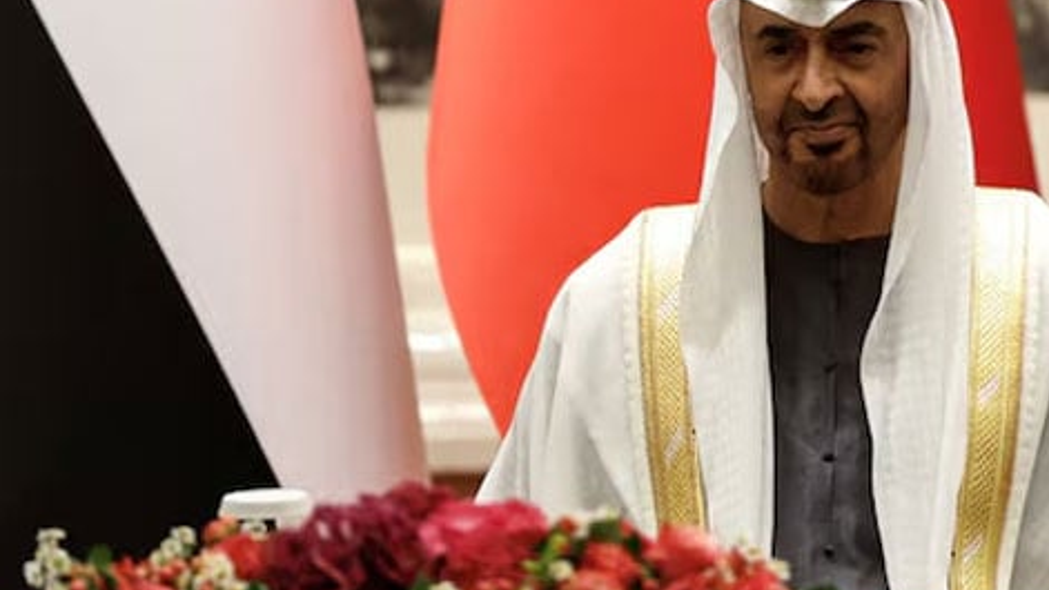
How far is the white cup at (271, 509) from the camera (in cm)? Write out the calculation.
Edge pixels: (217, 513), (314, 504)
Actual size ~ 7.0 cm
Size in pixels = sqrt((314 - 217)**2 + (513 - 504)**2) = 97 px
Focal length ~ 7550 px
Distance from the camera = focal length * actual size / size in pixels = 7550 * 7.0 / 97 = 544.8 cm
